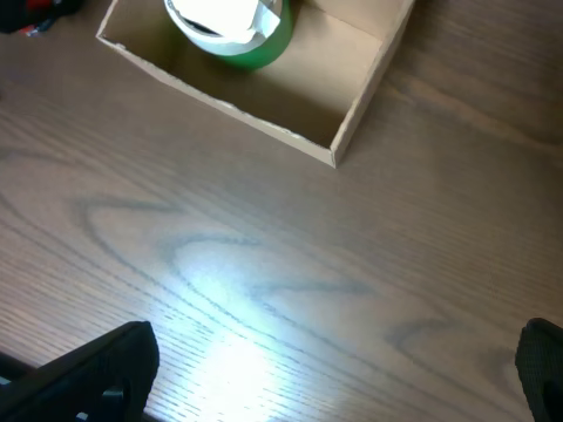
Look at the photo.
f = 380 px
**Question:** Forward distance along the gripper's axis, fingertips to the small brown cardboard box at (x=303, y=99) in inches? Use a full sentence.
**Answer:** The along-axis distance from the fingertips to the small brown cardboard box at (x=303, y=99) works out to 12.0 inches.

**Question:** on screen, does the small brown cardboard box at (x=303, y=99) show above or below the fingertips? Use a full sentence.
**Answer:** The small brown cardboard box at (x=303, y=99) appears above the fingertips in the camera image.

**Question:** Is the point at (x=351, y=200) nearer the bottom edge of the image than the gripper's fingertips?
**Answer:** No.

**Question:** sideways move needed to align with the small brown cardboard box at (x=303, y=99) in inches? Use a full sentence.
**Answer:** The arm's lateral step to align the jaws with the small brown cardboard box at (x=303, y=99) is 1.3 inches left.

